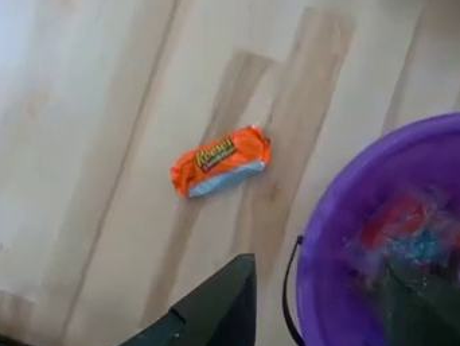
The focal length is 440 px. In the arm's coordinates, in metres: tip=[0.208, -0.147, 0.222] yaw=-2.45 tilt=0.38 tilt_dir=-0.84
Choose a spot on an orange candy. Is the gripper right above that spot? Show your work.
Orange candy: pixel (219, 164)
Where the gripper would land: (306, 245)
Offset right in the image ~ -0.060 m
Offset up in the image ~ 0.051 m
Image right, in the arm's axes = (cos(yaw), sin(yaw)) = (cos(-2.45), sin(-2.45)) = (-0.770, -0.638)
Image up, in the arm's axes = (-sin(yaw), cos(yaw)) = (0.638, -0.770)
Move = offset right * image right + offset up * image up = -0.060 * (-0.770, -0.638) + 0.051 * (0.638, -0.770) = (0.079, -0.001) m
New position = tip + move = (0.208, -0.147) + (0.079, -0.001) = (0.287, -0.148) m
Length of the move = sqrt(0.079**2 + (-0.001)**2) = 0.079 m
Lined up (within 0.02 m)? 0.079 >= 0.02, so no
